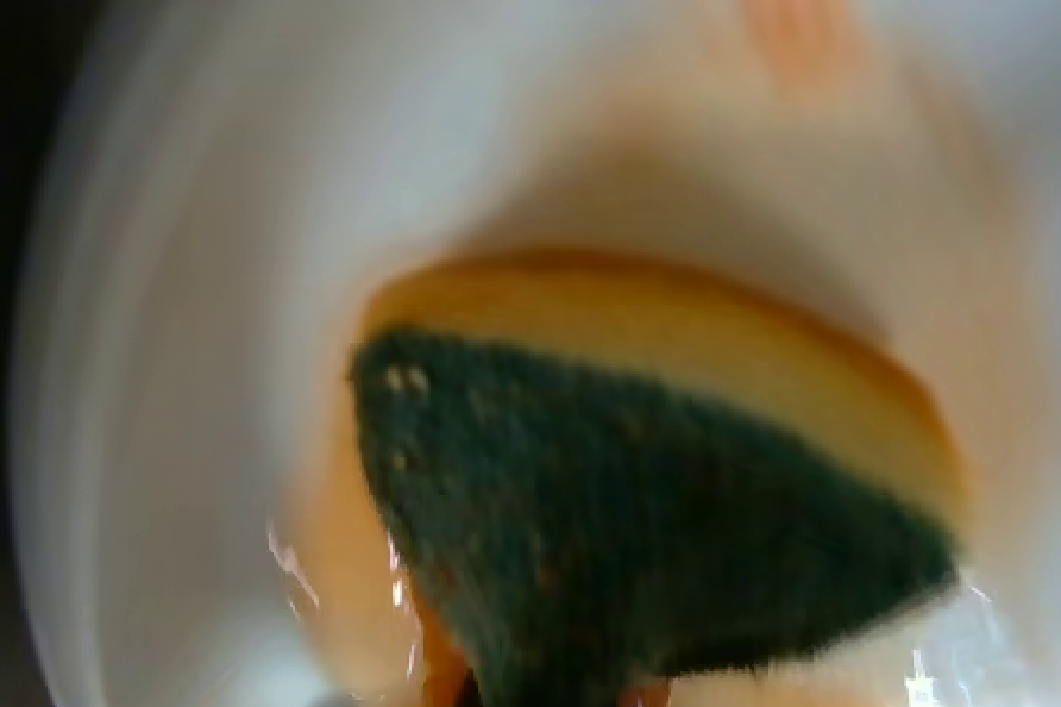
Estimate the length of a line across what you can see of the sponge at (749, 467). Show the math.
True span ≈ 6.5 cm
Edges: (422, 592), (929, 399)
Span in pixels = √((929 - 422)² + (592 - 399)²) = 542 px
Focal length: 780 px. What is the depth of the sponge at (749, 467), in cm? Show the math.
Depth = focal length × true span / span in pixels = 780 × 6.5 / 542 = 9.4 cm
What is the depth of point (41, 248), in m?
0.09
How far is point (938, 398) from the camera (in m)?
0.09
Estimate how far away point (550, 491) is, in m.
0.09
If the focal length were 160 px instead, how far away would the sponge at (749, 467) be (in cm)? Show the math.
Depth = focal length × true span / span in pixels = 160 × 6.5 / 542 = 1.9 cm
